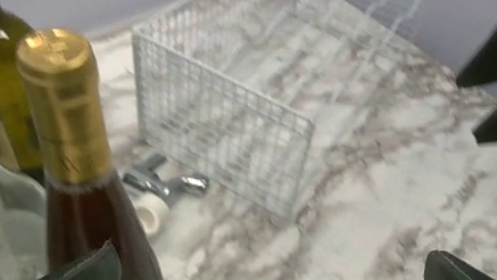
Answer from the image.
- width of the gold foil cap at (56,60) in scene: 0.03 m
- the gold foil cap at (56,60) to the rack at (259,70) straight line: 0.55 m
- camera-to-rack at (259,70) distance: 0.73 m
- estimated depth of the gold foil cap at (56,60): 0.19 m
